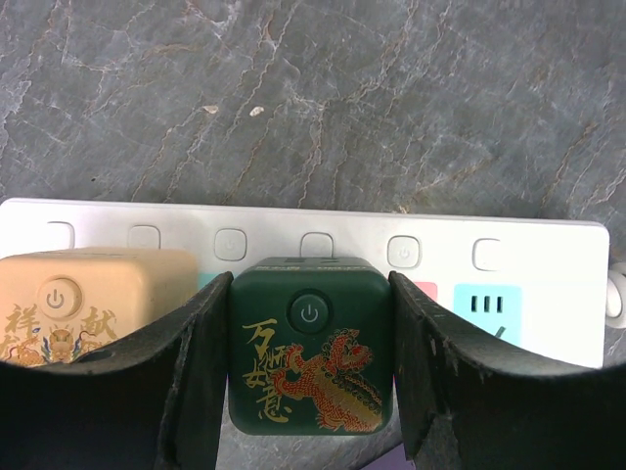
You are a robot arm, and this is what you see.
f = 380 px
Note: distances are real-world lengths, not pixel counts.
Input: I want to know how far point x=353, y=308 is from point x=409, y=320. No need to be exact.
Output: 2 cm
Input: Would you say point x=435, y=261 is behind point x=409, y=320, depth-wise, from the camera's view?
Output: yes
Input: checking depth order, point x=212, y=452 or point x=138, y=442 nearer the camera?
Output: point x=138, y=442
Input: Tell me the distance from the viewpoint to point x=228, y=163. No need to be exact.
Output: 22 cm
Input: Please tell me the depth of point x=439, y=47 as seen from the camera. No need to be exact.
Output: 22 cm
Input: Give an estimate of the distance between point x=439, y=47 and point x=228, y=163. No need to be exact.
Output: 14 cm
